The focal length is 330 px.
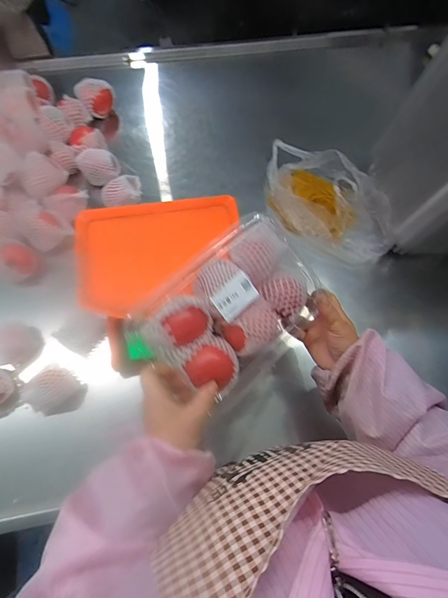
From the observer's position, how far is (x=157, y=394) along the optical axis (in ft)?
1.25

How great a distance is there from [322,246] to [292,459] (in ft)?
1.62

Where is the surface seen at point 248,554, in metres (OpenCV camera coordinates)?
(0.016, 0.165, 0.214)

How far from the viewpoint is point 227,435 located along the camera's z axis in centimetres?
95.3

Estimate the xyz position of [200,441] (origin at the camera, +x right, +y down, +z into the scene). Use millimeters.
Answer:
(-25, 150, 350)

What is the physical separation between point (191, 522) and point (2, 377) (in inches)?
18.27

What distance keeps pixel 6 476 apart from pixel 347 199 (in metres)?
0.83

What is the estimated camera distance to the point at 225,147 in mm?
798

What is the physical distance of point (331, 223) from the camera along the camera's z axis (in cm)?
70.1

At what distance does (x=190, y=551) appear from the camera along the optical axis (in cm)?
23.1

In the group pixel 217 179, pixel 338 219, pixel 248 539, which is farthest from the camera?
pixel 217 179

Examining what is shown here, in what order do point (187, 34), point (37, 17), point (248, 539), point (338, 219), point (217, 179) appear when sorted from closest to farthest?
point (248, 539), point (338, 219), point (217, 179), point (37, 17), point (187, 34)

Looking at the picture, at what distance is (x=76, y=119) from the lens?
2.473ft

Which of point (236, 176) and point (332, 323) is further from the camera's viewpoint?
point (236, 176)

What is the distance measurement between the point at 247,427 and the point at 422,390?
0.53 metres

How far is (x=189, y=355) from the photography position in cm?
43.0

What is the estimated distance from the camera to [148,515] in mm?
304

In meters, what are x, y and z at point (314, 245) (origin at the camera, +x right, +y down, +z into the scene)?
(0.193, -0.115, 0.708)

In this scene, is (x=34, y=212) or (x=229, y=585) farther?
(x=34, y=212)

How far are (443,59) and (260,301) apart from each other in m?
0.51

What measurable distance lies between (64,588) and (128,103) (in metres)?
1.42

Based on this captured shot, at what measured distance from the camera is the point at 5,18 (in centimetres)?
73.8

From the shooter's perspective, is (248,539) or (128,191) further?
(128,191)
